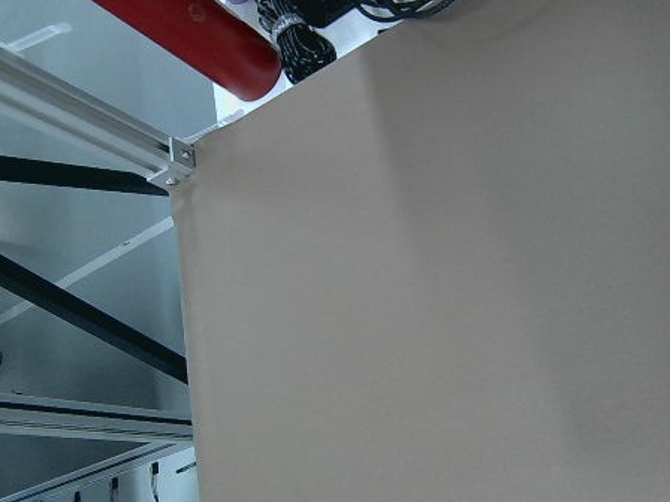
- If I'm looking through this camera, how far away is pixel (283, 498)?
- It's about 47.1 centimetres away.
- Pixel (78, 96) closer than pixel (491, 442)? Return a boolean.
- False
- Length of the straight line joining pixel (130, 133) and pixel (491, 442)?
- The distance is about 36.0 centimetres.
